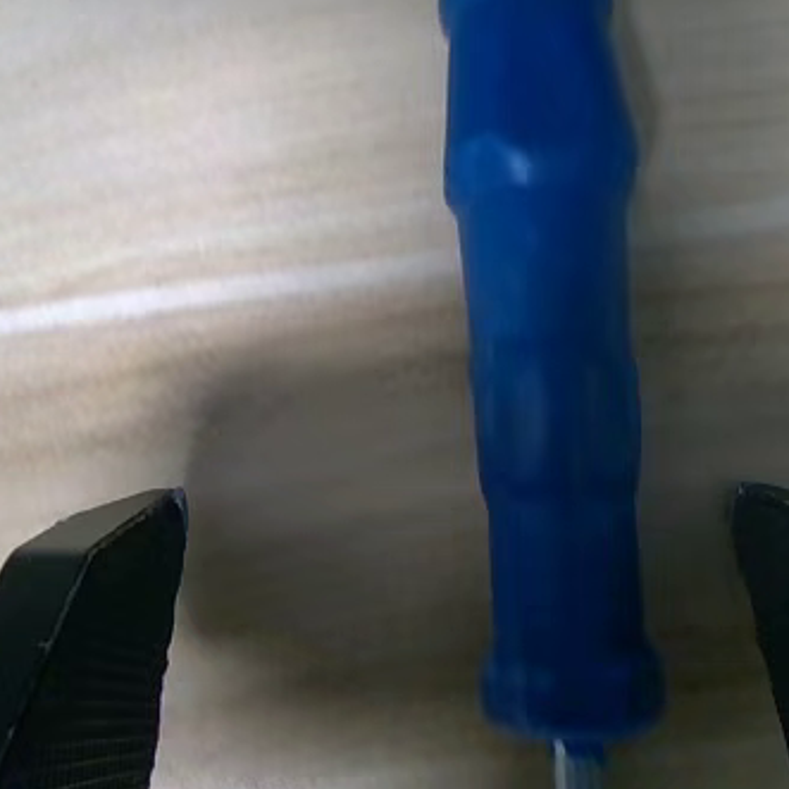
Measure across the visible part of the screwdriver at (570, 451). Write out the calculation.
Real size ≈ 1.7 cm
Opposite edges: (477, 456), (639, 448)
Apparent size = sqrt((639 - 477)^2 + (456 - 448)^2) = 162 px
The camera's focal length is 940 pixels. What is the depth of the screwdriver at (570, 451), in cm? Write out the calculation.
Depth = focal length * real size / apparent size = 940 * 1.7 / 162 = 9.9 cm
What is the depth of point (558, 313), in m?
0.096
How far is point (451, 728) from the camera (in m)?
0.103
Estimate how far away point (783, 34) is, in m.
0.110
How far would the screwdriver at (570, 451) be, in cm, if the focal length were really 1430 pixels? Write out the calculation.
Depth = focal length * real size / apparent size = 1430 * 1.7 / 162 = 15.0 cm
